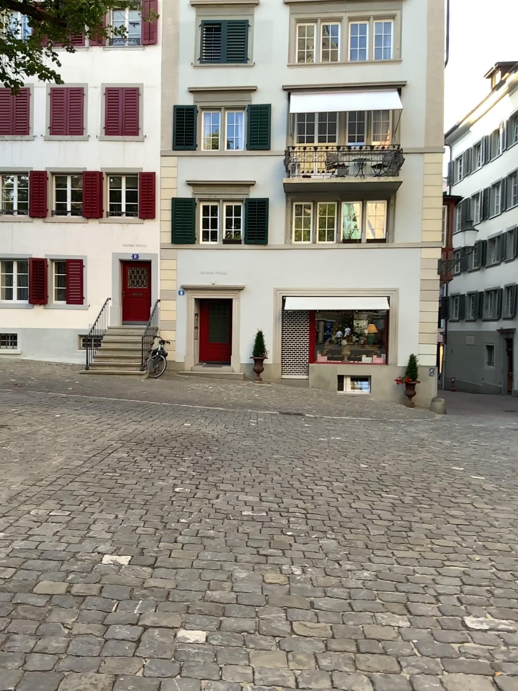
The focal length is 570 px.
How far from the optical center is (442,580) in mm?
3209

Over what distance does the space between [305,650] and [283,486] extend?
2588 millimetres

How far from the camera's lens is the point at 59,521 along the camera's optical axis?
12.2 feet

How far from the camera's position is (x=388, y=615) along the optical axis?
2.75m

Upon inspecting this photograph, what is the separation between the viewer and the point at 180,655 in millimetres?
2289

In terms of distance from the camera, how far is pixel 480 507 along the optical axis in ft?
15.5

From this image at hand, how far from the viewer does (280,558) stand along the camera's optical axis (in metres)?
3.36

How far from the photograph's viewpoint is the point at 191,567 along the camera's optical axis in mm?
3168

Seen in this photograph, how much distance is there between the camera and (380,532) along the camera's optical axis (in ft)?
13.1

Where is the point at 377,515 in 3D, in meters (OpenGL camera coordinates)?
(0.91, -1.34, -4.35)

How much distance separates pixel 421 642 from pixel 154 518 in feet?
6.52

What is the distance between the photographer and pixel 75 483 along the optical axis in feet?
14.8

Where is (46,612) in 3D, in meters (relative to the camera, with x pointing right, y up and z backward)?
(-0.95, -1.24, -2.59)

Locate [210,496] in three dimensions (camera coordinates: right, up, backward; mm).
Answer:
(-372, -1242, -4500)
